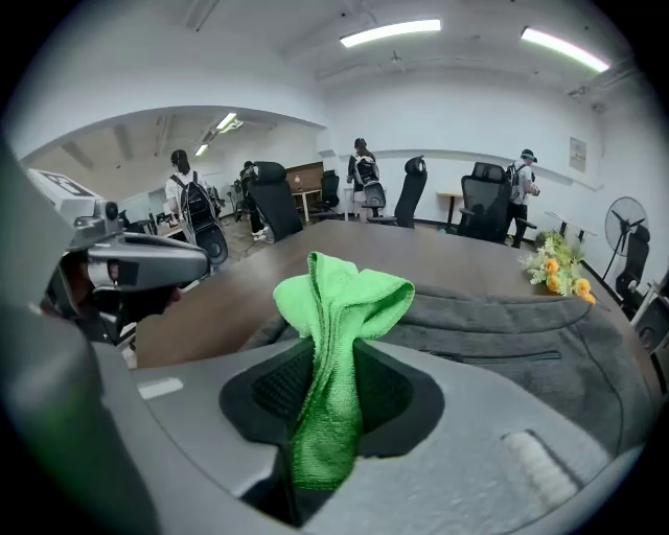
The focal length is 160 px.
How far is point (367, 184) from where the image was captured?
85.16 inches

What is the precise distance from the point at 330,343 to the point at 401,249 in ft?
1.298

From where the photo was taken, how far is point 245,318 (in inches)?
9.61

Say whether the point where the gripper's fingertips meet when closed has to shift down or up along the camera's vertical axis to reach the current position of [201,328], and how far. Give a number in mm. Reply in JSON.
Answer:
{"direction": "down", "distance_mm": 66}

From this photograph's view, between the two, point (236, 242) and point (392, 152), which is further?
point (236, 242)

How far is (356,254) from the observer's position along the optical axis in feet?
1.379

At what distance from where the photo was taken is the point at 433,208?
272.2 centimetres

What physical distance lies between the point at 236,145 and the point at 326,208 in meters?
4.303

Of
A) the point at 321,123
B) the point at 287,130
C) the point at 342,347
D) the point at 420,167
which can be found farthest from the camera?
the point at 287,130

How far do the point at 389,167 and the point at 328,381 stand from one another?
3.554 meters

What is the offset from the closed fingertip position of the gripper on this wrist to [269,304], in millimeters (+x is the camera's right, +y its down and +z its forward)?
(-114, 26, 167)

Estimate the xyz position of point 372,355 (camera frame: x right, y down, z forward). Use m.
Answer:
(0.020, 0.049, 0.074)

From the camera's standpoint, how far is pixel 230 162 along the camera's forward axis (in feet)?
14.989

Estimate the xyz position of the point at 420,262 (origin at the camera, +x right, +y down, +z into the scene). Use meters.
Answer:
(0.206, 0.002, 0.354)

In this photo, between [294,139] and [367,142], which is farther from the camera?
[294,139]

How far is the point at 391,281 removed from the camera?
112mm

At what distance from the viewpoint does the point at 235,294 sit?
30.5 cm

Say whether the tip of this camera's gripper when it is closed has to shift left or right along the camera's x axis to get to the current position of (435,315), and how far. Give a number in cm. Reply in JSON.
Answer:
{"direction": "right", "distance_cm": 12.2}

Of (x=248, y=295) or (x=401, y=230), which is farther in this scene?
(x=401, y=230)

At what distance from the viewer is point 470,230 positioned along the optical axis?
122.5 cm

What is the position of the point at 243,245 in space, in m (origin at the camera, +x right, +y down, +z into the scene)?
(-1.823, -0.332, 2.880)

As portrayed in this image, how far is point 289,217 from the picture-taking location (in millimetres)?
1272

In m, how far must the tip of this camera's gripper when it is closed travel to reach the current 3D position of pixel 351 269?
0.053

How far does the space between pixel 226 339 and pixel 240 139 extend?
6.466 m

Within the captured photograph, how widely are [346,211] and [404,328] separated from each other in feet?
11.422

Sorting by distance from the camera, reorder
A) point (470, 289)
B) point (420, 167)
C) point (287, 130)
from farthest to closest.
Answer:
1. point (287, 130)
2. point (420, 167)
3. point (470, 289)

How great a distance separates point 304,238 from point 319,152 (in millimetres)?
3509
